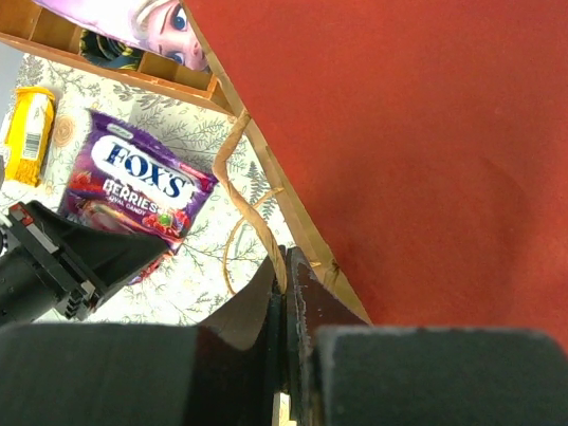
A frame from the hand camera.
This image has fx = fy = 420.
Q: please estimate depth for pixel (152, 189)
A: 15.3 in.
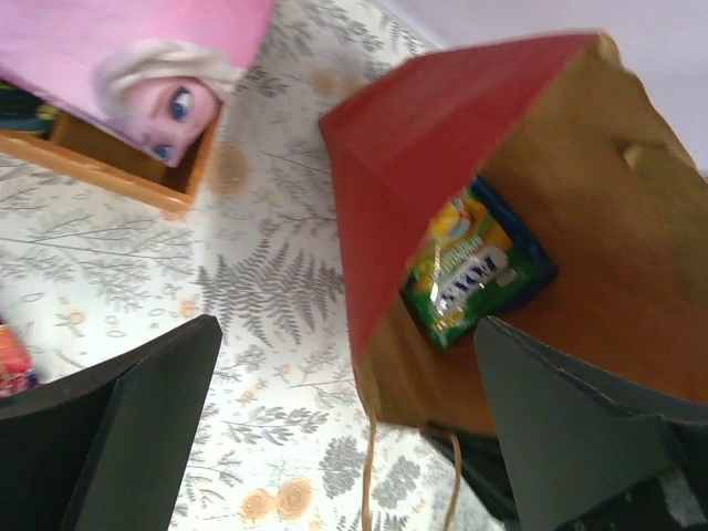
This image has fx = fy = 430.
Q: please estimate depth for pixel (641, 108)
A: 8.8 in.
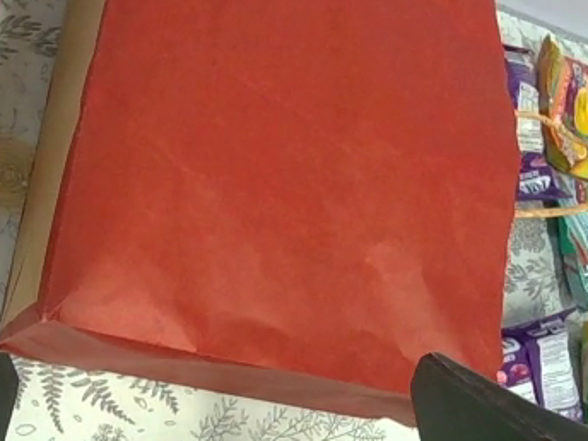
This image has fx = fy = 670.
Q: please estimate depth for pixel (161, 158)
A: 11.2 in.
